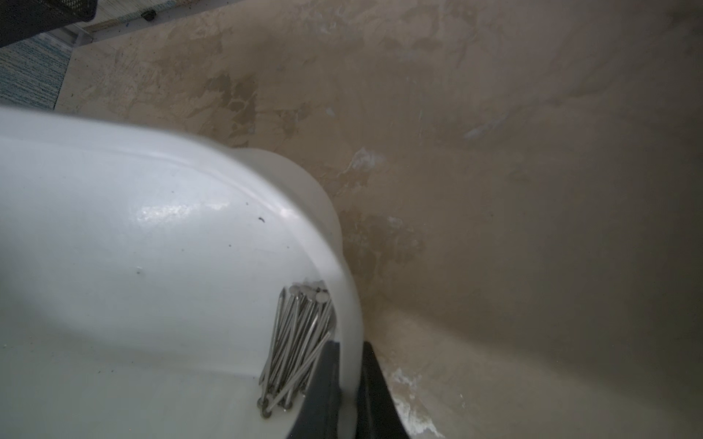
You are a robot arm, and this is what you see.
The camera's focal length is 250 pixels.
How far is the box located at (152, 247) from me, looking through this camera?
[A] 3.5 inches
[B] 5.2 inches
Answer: B
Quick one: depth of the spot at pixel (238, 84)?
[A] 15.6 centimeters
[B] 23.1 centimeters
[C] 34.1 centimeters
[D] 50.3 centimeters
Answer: B
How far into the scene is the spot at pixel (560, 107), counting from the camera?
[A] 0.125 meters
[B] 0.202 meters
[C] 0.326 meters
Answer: A
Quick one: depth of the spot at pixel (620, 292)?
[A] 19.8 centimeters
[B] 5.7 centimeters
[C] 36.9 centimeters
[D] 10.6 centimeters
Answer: D
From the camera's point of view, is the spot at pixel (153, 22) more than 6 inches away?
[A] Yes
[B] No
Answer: A
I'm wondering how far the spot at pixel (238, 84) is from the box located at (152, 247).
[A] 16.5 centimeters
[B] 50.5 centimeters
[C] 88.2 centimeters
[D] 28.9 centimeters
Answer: A
